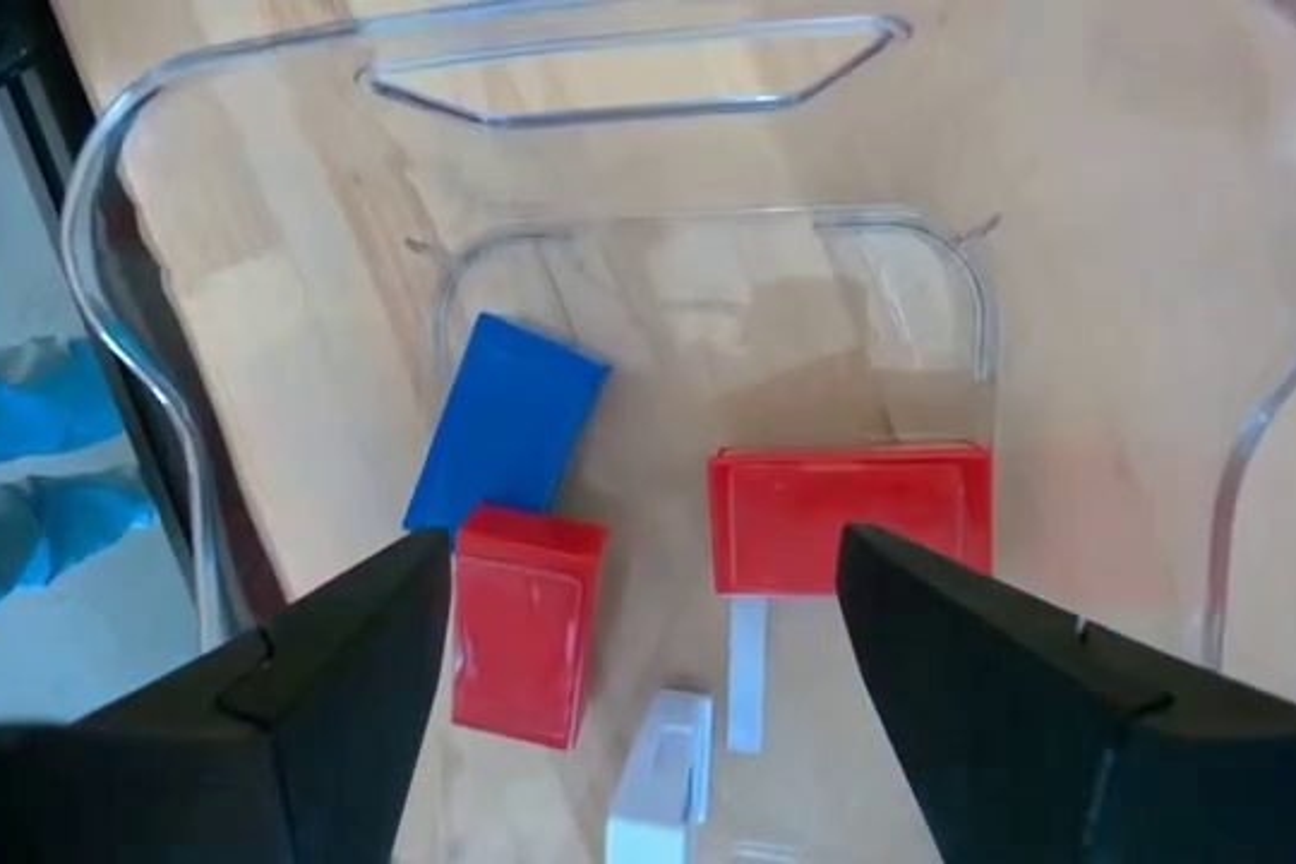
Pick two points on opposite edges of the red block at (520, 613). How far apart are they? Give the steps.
True size ~ 5.7 cm
Endpoints: (503, 733), (535, 514)
Apparent size = sqrt((535 - 503)**2 + (733 - 514)**2) = 221 px
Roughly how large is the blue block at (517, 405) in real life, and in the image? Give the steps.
True size ~ 4.8 cm
Endpoints: (475, 507), (546, 337)
Apparent size = sqrt((546 - 475)**2 + (507 - 337)**2) = 184 px
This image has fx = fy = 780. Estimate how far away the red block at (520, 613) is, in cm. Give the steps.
Depth = focal length * true size / apparent size = 780 * 5.7 / 221 = 20.1 cm
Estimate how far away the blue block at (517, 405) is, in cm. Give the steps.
Depth = focal length * true size / apparent size = 780 * 4.8 / 184 = 20.3 cm
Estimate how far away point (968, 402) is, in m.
0.187
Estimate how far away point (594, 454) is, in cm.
21.3
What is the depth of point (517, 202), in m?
0.211
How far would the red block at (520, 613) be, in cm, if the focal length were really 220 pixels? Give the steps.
Depth = focal length * true size / apparent size = 220 * 5.7 / 221 = 5.7 cm
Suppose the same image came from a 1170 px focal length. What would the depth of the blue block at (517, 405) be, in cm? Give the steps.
Depth = focal length * true size / apparent size = 1170 * 4.8 / 184 = 30.5 cm
